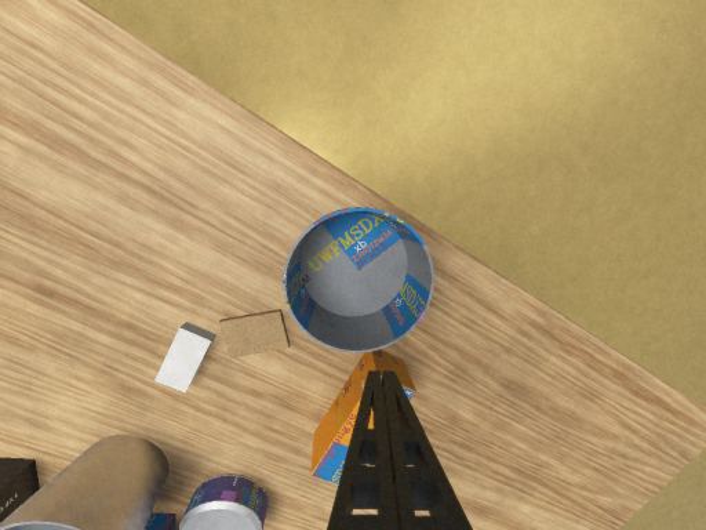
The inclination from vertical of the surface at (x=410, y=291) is 6°.
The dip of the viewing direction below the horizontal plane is 75°.
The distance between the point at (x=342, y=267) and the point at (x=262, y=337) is 4.1 inches.
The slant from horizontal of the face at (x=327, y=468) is 0°.
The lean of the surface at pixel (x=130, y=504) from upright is 7°.
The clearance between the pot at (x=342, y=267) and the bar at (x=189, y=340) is 3.8 inches.
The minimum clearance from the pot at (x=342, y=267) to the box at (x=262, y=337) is 1.2 inches.
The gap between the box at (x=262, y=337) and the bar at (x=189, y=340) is 0.4 inches.
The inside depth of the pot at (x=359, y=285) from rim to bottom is 2.1 inches.
